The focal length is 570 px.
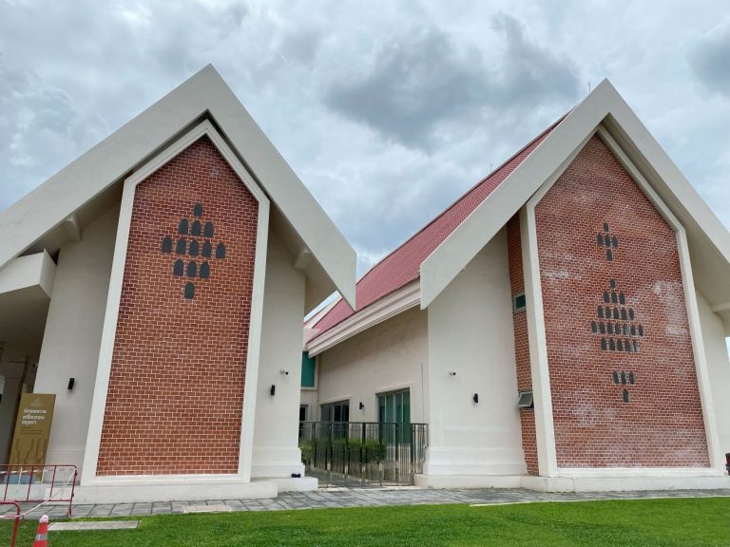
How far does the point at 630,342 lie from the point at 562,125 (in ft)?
16.7

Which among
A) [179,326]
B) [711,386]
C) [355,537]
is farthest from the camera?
[711,386]

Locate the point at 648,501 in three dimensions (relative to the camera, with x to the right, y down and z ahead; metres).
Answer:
(4.81, 3.88, 9.66)

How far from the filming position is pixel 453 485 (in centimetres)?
1134

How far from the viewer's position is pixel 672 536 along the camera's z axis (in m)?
6.68

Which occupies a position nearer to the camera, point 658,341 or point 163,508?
point 163,508

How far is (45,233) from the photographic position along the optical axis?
9.05 metres

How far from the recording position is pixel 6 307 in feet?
32.9

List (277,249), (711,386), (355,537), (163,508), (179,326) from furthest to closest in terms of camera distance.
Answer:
1. (711,386)
2. (277,249)
3. (179,326)
4. (163,508)
5. (355,537)

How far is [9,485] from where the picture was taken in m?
8.47

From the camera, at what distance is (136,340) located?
9266mm

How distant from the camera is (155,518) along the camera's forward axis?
7020mm

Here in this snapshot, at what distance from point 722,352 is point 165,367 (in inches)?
560

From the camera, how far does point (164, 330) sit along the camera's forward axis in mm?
9461

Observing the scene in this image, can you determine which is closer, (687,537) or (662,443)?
(687,537)

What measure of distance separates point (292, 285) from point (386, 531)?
6125 mm

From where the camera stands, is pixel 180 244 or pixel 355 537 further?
pixel 180 244

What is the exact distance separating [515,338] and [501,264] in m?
1.78

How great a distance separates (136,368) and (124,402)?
536 millimetres

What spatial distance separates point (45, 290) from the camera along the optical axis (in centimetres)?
962

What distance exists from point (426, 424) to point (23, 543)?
7.73 m

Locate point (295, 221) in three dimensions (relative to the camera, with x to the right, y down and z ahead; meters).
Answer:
(-1.27, -0.94, 10.37)

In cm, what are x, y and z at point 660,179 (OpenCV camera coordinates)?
(717, -230, 1385)
